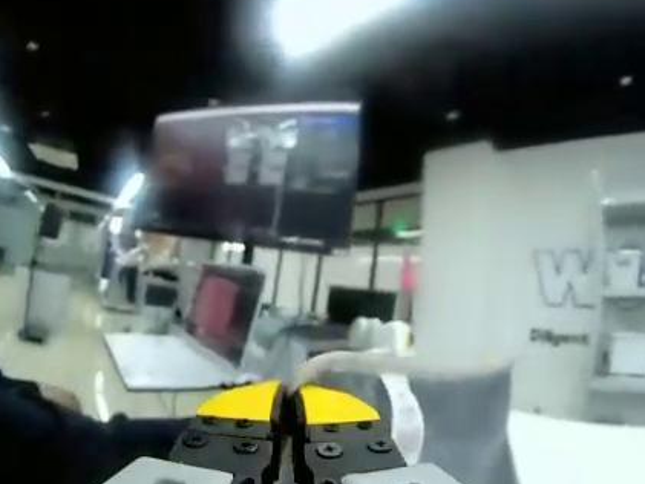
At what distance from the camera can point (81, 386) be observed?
188.2cm

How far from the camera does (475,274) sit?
2549mm

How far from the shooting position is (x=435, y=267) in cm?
278.4

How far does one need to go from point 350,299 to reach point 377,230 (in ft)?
3.183

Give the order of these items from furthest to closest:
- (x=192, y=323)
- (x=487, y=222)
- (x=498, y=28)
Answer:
(x=487, y=222)
(x=498, y=28)
(x=192, y=323)

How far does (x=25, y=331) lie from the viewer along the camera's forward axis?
2241 millimetres

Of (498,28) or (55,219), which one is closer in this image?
(498,28)

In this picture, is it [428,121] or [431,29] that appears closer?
[431,29]

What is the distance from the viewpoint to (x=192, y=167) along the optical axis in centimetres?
77.2

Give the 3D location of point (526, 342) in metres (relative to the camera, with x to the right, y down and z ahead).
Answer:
(1.692, 0.808, 2.196)

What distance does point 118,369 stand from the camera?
1.689 ft

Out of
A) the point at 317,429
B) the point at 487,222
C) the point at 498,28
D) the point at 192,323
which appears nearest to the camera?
the point at 317,429

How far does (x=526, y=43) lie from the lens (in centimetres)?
155.3

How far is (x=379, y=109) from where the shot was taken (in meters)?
2.739

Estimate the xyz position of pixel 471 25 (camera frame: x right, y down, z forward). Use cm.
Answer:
(100.7, -135.9, 158.6)

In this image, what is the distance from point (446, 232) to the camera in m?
2.785

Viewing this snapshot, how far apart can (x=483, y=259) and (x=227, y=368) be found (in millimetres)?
2469

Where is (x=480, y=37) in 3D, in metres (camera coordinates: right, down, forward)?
(1.099, -1.326, 1.662)

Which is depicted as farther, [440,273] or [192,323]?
[440,273]

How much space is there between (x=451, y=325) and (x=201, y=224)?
2424 millimetres

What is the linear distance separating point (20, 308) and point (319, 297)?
390.4 cm

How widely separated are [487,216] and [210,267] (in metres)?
2.472

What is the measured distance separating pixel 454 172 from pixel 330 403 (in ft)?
10.141
